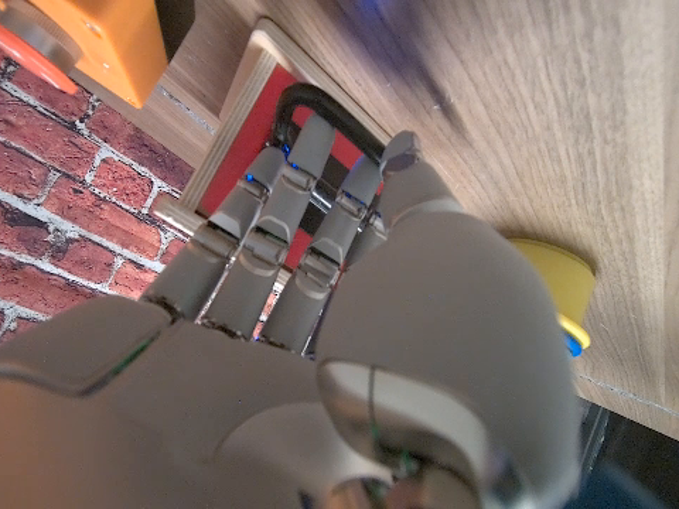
So how far away from us is the spot at <470, 71> in this picture? I need it in cm.

13.8

Give the depth of the spot at <26, 133> relative to the camera. I need it in cm.

43.8

Compute the depth difference, the spot at <638, 351> minus the spot at <208, 167>. I need it in cm.

15.5

What's the depth to the spot at <606, 224>? I need it in cm.

18.1

From this vantage point, how far off is the spot at <532, 48>? I need it in cm.

11.9

